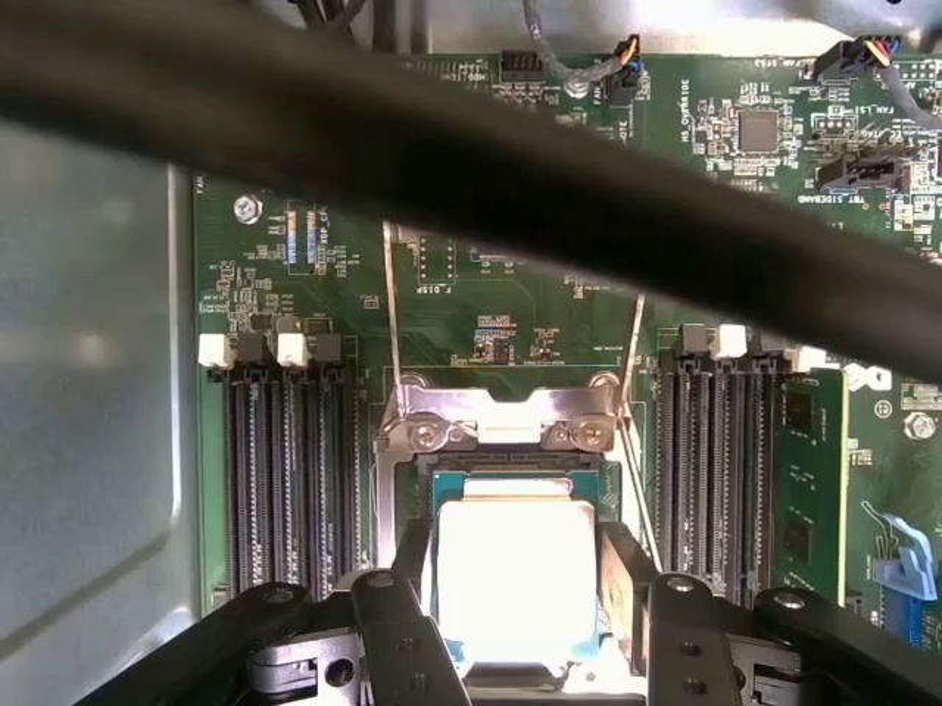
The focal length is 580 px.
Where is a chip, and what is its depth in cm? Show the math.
Pixel: (757, 124)
Endpoints: (758, 111), (758, 152)
Size in pixels = 152 - 111 = 41 px
Real size ~ 1.2 cm
Distance = focal length * real size / size in pixels = 580 * 1.2 / 41 = 17.0 cm
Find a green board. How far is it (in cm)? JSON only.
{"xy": [465, 300], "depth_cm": 16.6}
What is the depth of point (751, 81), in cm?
16.5
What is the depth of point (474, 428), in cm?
16.4
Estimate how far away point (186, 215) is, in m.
0.162
